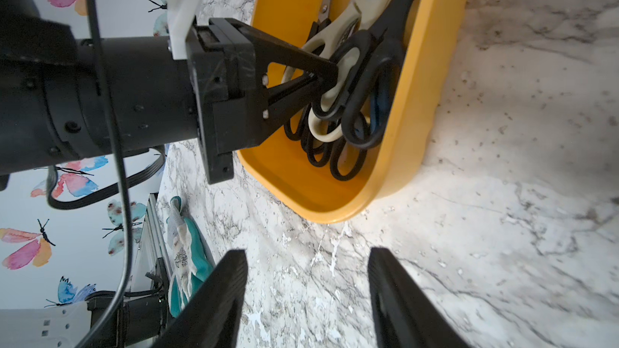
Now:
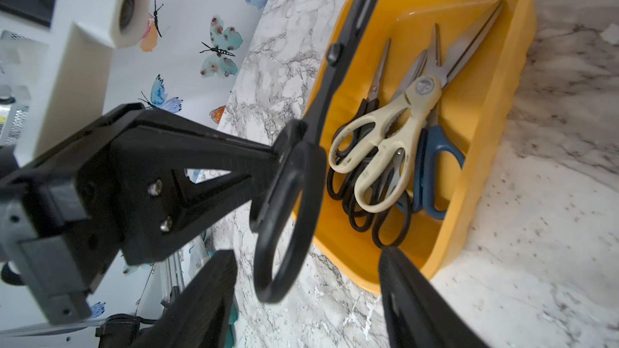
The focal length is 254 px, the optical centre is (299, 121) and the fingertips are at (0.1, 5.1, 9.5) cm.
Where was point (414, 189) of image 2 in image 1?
[370, 109]
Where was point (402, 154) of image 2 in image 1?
[354, 72]
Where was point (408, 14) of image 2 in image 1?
out of view
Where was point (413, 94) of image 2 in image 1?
[362, 0]
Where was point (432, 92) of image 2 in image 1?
out of view
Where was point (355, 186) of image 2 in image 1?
[309, 119]
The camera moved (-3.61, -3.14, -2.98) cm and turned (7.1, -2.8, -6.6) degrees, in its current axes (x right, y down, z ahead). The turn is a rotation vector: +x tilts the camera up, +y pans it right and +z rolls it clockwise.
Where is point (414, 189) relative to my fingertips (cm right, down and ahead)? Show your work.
In image 1: (370, 109)
Lens distortion: small, but non-square pixels can throw off triangulation
Depth by eye ≈ 21.2 cm
Right of the camera ≈ 9.6 cm
Down from the camera ≈ 5.3 cm
Offset = (right, down, depth) - fingertips = (9.6, 5.3, 21.2) - (0.1, 5.1, 9.5) = (9.5, 0.2, 11.7) cm
Would closing now pinch that exact spot? no
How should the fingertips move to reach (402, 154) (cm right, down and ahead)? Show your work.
In image 1: (354, 72)
Lens distortion: small, but non-square pixels can throw off triangulation
Depth by eye ≈ 22.3 cm
Right of the camera ≈ 9.1 cm
Down from the camera ≈ 2.7 cm
Offset = (right, down, depth) - fingertips = (9.1, 2.7, 22.3) - (0.1, 5.1, 9.5) = (9.0, -2.4, 12.8) cm
Would closing now pinch that exact spot? no
